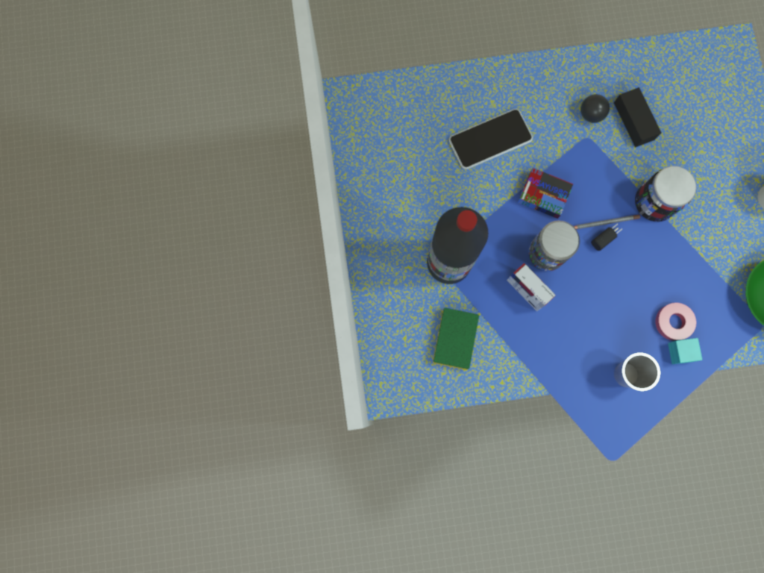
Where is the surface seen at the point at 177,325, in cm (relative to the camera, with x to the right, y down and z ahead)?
(-65.0, 12.4, 234.0)

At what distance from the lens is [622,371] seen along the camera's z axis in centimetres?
132.6

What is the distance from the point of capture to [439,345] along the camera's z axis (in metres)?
1.39

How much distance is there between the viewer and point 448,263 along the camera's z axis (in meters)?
1.27

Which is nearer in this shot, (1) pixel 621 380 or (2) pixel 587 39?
(1) pixel 621 380

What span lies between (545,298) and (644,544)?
124.4 centimetres

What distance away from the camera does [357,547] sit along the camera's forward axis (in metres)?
2.22

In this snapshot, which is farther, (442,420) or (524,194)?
(442,420)

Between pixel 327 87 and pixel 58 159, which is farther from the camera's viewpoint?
pixel 58 159

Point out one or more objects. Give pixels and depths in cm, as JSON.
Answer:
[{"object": "cube", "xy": [685, 351], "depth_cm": 137.4}]

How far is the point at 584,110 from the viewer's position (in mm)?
1464

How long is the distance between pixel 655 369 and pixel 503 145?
0.52 meters

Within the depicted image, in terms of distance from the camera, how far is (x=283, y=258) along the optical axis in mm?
2380

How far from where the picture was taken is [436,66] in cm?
152.3

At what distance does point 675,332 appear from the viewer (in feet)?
4.60

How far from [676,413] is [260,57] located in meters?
1.78

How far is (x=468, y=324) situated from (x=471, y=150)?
1.164ft

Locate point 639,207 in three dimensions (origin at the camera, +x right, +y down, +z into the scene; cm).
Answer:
(50.5, -15.4, 144.6)
